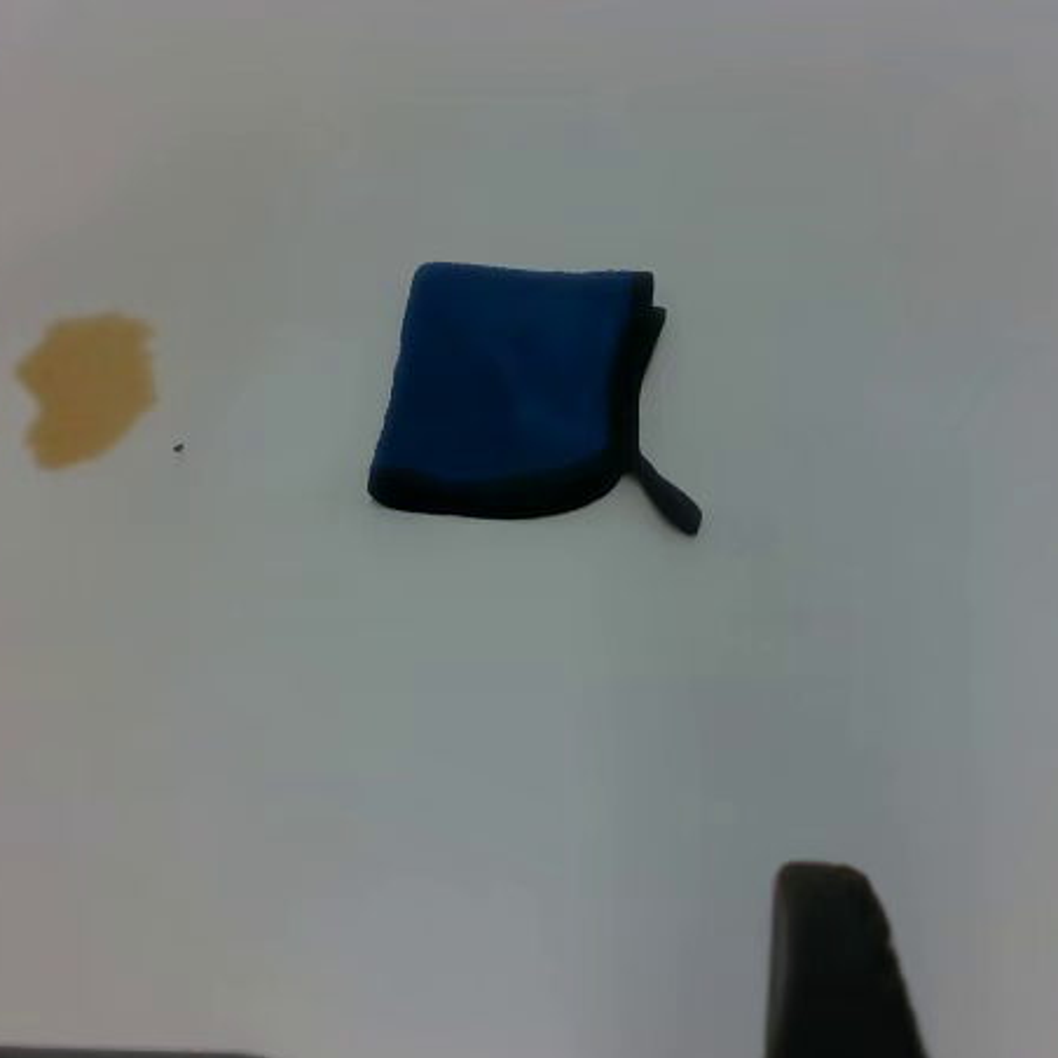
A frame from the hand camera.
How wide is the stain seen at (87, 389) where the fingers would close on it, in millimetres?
51 millimetres

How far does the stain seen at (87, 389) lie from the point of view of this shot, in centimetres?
60.8 centimetres

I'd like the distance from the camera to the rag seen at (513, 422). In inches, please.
22.8 inches

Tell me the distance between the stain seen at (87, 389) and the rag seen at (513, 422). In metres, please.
0.185 metres

